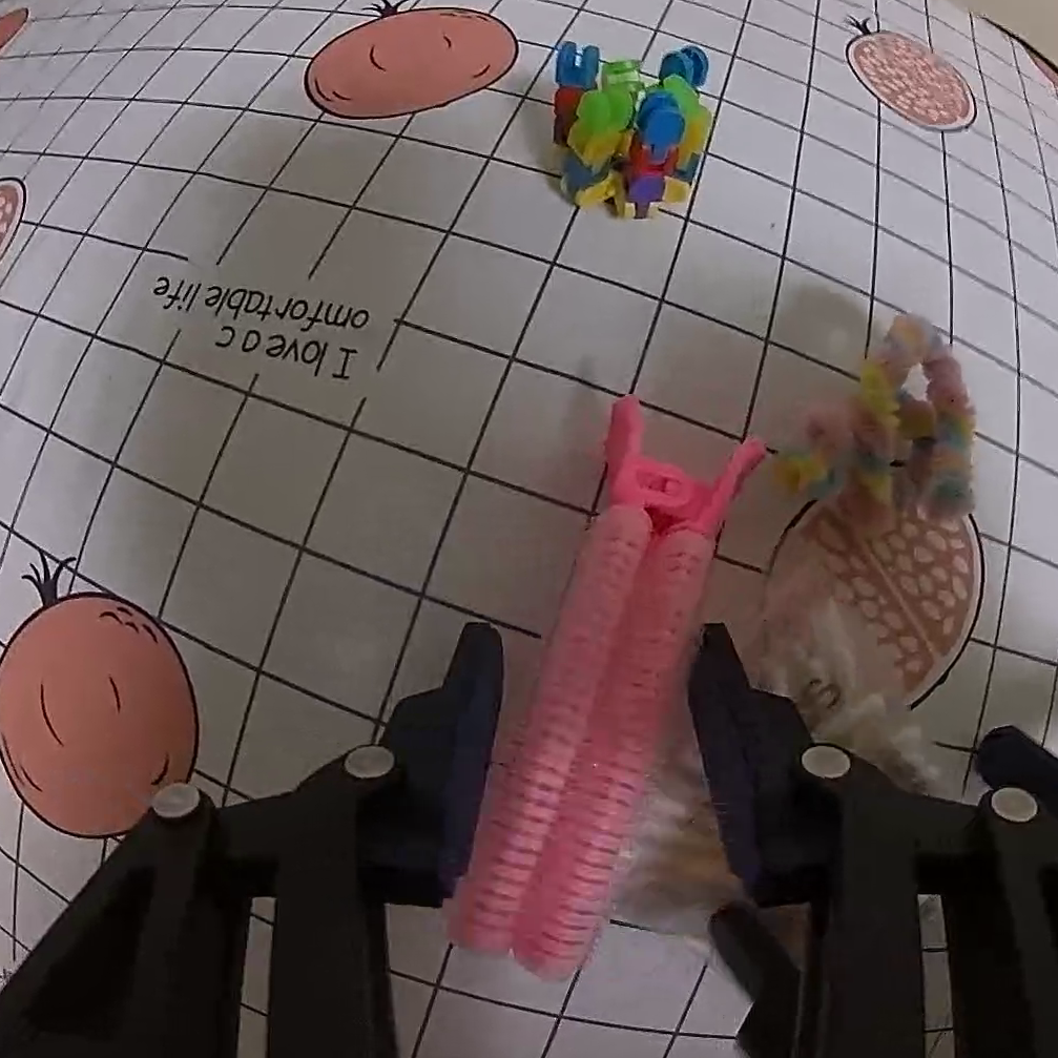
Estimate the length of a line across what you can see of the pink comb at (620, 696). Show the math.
Actual size ≈ 2.3 cm
Edges: (541, 669), (665, 712)
Apparent size = √((665 − 541)² + (712 − 669)²) = 131 px
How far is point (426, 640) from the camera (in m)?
0.131
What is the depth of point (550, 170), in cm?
16.6
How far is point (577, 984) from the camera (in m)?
0.113
